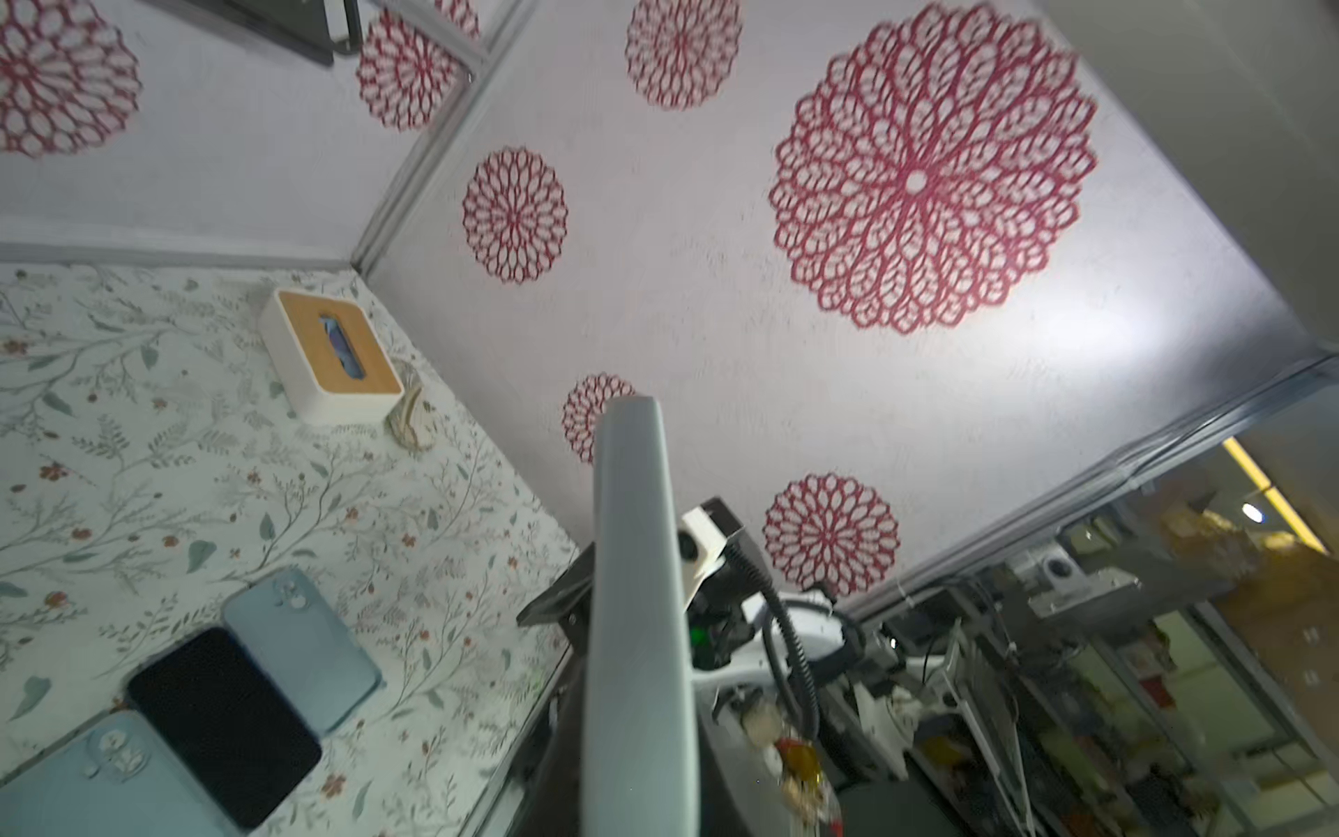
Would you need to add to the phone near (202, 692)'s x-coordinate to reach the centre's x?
Yes
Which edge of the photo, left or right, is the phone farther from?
Right
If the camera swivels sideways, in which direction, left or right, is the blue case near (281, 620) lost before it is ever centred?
Right
